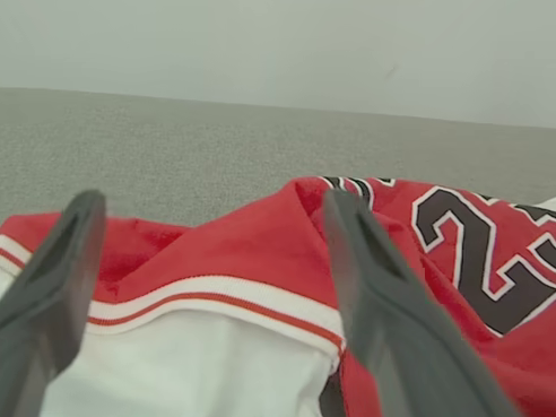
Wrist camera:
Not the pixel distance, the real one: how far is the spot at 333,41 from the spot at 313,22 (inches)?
1.3in.
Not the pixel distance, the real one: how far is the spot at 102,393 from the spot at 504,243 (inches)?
8.0in.
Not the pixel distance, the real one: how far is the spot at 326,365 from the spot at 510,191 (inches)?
9.2in.
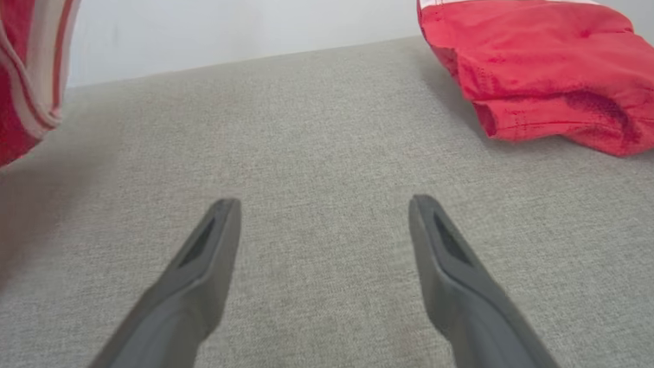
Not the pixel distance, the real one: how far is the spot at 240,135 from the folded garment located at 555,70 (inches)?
7.5in.
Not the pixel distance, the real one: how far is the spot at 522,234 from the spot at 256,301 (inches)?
4.8in.
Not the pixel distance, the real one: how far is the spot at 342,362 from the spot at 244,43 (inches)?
18.3in.
